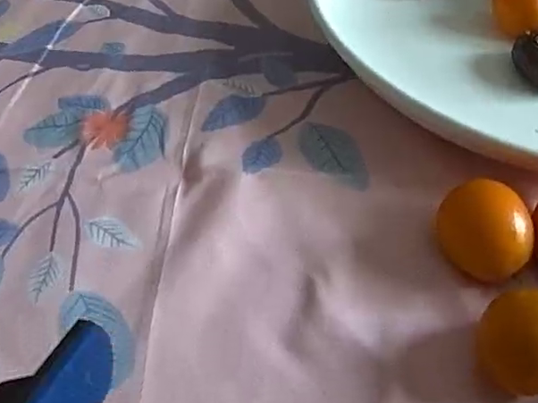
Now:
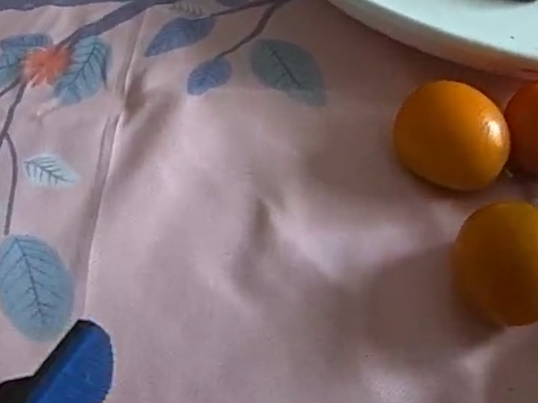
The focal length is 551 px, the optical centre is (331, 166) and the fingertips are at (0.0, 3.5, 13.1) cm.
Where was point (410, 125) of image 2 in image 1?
[448, 220]
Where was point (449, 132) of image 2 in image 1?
[480, 225]
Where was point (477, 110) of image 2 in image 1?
[506, 205]
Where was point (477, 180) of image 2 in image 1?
[503, 271]
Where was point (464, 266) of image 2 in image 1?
[486, 341]
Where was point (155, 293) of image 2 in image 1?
[213, 356]
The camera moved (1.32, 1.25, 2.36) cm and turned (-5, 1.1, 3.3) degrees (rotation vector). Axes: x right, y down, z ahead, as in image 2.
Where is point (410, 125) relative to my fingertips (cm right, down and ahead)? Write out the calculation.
Same point in image 1: (448, 220)
Lens distortion: small
With the camera's turn undone = (448, 220) rotated by (5, -1.1, -3.3) degrees = (438, 165)
Disparity in y = 165 - 125 = 40 px
Pixels from centre = 165 - 166 = -1 px
Depth = (focal length · move down - pixels from centre · move ahead) / disparity = (551 · 1.25 - (-1) · 2.36) / 40 = (688.75 - (-2.36)) / 40 = 691.11 / 40 = 17.3 cm
Right of the camera = (x - centre x) · depth / focal length = (410 - 331) · 17.3 / 551 = 2.5 cm
Down from the camera = (y - centre y) · depth / focal length = (125 - 166) · 17.3 / 551 = -1.3 cm
Offset = (right, down, depth) - fingertips = (2.5, -1.3, 17.3) - (0.0, 3.5, 13.1) = (2.5, -4.8, 4.2) cm
If I closed now, would that point be between the fingertips? no
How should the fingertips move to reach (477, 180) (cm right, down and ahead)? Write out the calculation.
Same point in image 1: (503, 271)
Lens distortion: too large to triangulate
Depth ≈ 17.5 cm
Right of the camera ≈ 4.8 cm
Down from the camera ≈ 0.5 cm
Offset = (right, down, depth) - fingertips = (4.8, 0.5, 17.5) - (0.0, 3.5, 13.1) = (4.8, -3.0, 4.4) cm
If I closed now, would that point be between the fingertips? no
